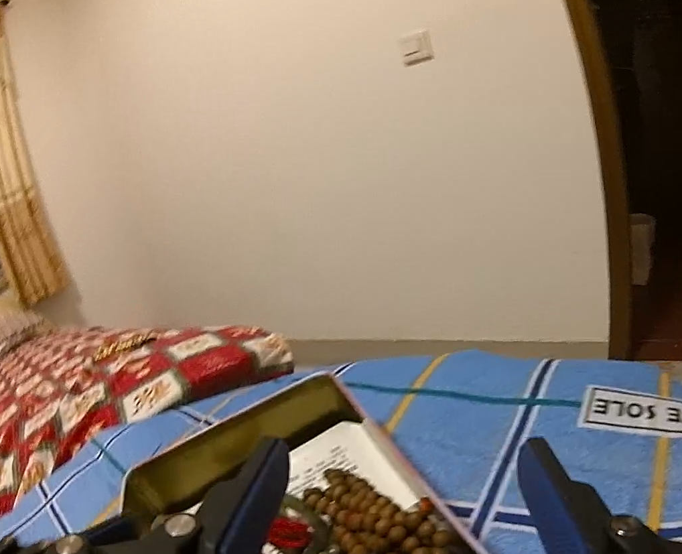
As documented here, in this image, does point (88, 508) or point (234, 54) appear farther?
point (234, 54)

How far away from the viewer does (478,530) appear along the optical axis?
15.0cm

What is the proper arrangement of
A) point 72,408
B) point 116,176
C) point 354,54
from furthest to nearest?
point 116,176
point 354,54
point 72,408

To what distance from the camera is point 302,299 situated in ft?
5.33

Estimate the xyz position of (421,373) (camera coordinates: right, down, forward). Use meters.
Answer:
(0.056, 0.067, 0.278)

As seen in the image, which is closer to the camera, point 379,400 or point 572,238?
point 379,400

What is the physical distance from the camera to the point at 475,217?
1.15 meters

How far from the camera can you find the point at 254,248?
1.64 meters

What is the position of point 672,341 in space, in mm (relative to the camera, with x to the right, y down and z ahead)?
(1183, 189, 1110)

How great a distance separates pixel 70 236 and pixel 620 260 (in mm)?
2560

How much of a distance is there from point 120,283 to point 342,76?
186.0 centimetres

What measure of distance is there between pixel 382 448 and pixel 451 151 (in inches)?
41.41

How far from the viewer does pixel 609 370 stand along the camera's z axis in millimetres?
206

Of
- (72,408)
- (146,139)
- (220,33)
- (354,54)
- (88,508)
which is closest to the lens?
(88,508)

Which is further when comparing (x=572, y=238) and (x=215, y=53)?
(x=215, y=53)

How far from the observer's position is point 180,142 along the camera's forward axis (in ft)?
5.32

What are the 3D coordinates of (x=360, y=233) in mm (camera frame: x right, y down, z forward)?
(62, -146, 1373)

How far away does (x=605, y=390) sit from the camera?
7.54 inches

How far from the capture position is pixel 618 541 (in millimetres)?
54

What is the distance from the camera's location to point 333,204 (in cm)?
138.0

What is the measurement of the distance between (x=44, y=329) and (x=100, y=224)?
813 millimetres

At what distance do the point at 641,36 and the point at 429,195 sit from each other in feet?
6.37

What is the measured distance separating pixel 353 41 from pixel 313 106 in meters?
0.25
